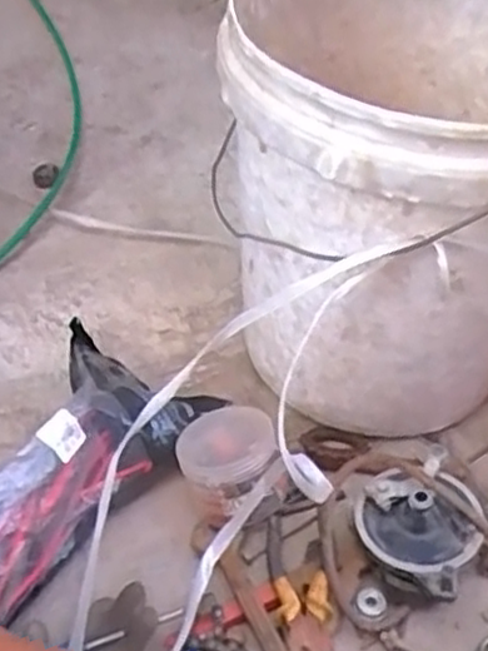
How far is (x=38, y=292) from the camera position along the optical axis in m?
0.875

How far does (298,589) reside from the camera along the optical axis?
26.16 inches

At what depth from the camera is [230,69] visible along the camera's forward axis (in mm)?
598

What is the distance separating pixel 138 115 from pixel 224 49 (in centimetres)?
45.5

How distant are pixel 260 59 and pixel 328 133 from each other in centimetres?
7.1

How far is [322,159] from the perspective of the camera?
544mm

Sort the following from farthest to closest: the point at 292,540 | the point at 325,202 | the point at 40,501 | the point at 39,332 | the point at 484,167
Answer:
1. the point at 39,332
2. the point at 292,540
3. the point at 40,501
4. the point at 325,202
5. the point at 484,167

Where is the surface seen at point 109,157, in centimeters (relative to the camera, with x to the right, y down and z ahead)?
(-16.7, -20.9, 101.9)

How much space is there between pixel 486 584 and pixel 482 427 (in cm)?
17.5

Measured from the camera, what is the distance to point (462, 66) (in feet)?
2.610

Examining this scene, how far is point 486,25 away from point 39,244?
513 millimetres

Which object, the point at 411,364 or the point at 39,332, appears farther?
the point at 39,332

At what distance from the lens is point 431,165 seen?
1.732ft

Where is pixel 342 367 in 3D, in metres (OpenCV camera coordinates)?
(0.086, 0.036, 0.722)

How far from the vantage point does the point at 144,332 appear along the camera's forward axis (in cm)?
85.7

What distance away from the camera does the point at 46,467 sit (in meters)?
0.673

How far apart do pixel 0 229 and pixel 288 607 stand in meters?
0.521

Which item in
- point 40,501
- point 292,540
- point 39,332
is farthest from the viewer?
point 39,332

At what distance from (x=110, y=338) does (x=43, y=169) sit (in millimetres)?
256

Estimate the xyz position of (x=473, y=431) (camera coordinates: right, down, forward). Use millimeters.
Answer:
(225, 103, 814)

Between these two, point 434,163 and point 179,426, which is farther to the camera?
point 179,426

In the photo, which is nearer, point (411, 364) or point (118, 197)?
point (411, 364)

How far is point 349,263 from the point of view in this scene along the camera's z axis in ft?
1.912
